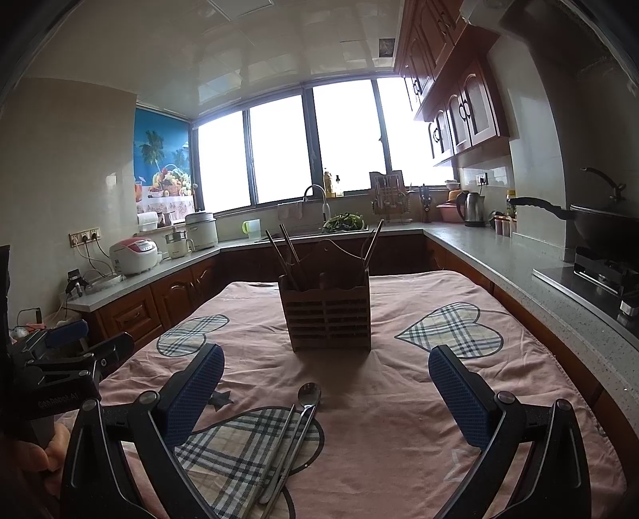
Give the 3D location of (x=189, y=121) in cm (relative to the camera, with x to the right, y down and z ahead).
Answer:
(-155.9, -176.5, 211.9)

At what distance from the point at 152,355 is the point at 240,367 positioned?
225 mm

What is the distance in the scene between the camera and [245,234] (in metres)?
2.282

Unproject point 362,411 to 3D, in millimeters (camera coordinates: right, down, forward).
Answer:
(47, 172, 270)

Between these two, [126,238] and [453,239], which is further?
[126,238]

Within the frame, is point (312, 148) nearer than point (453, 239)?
No

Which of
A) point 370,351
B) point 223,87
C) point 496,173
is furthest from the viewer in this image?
point 223,87

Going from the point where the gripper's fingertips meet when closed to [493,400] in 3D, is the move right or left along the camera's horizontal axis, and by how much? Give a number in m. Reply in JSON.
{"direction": "right", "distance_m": 0.058}

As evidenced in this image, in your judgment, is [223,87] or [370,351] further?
[223,87]

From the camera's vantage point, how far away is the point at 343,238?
5.062 feet

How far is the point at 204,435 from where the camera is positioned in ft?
0.787

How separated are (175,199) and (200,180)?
1.494 ft

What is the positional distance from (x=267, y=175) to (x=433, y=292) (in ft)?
7.099

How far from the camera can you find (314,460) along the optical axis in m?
0.208

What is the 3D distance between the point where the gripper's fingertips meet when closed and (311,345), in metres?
0.313

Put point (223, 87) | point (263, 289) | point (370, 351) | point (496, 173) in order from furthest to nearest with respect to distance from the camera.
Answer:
1. point (223, 87)
2. point (496, 173)
3. point (263, 289)
4. point (370, 351)

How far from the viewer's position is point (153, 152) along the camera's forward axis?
1.683m

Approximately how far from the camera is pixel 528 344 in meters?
0.298

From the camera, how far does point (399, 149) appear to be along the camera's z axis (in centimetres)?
200.6

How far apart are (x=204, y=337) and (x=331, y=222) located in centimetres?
147.0

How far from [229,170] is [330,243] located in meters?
2.395

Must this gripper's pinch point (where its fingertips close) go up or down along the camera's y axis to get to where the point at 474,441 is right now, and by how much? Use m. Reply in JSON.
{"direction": "down", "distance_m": 0.022}

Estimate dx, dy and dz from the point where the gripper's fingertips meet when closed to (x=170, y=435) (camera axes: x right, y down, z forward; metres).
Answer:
(-0.052, 0.017, -0.073)

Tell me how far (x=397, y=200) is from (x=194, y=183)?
2149 mm

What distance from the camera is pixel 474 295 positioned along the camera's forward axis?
52.3cm

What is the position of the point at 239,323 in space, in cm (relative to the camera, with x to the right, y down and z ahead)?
(-20.7, 11.9, 56.5)

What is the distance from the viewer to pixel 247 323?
1.836 feet
